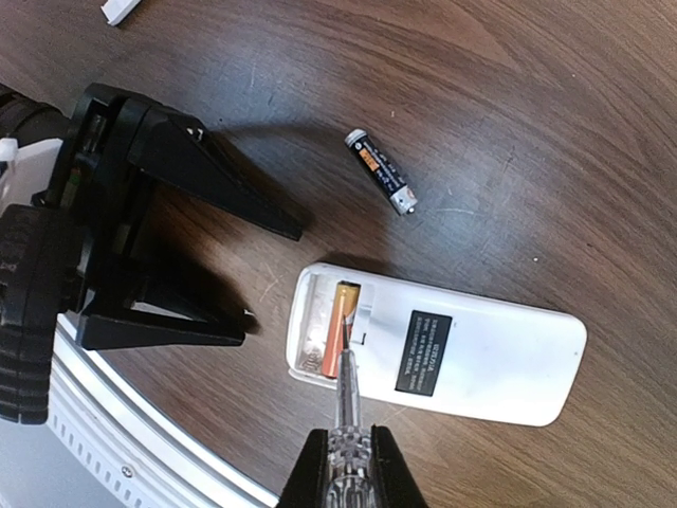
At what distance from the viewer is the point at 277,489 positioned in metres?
0.18

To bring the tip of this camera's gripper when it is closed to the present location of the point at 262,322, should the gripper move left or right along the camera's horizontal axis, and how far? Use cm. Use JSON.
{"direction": "left", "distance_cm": 4.2}

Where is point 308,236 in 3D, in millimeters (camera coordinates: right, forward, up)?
(-16, 166, 7)

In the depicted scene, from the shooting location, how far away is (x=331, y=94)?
159 millimetres

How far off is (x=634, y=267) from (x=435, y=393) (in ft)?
0.39

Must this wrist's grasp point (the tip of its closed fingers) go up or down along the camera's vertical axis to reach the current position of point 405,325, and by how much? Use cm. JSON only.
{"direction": "up", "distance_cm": 2.5}

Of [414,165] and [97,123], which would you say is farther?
[414,165]

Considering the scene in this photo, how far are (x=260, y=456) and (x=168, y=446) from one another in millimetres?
69

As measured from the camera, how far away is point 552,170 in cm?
14.4

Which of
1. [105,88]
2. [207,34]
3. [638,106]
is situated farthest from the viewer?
[207,34]

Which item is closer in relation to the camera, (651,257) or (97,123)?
(97,123)

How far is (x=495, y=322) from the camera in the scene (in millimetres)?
137

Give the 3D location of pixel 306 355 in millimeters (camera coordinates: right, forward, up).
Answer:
(-17, 162, -48)

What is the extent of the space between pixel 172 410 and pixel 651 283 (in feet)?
0.92

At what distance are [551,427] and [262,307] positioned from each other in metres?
0.16

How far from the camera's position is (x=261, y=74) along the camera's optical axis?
0.16 meters

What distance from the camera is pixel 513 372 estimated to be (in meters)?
0.14

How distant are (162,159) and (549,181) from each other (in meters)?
0.16

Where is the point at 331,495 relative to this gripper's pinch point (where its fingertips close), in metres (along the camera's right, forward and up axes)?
(-0.004, -0.027, 0.002)

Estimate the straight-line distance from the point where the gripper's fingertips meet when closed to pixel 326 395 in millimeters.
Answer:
81

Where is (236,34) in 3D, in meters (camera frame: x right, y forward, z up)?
(-0.058, 0.165, 0.118)

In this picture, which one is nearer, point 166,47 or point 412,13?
point 412,13

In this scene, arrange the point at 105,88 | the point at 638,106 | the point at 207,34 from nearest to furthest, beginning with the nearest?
the point at 105,88, the point at 638,106, the point at 207,34

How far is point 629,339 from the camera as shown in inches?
5.55

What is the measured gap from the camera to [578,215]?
5.62 inches

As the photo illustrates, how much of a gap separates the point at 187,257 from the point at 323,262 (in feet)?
0.25

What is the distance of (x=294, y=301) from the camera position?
15.9 centimetres
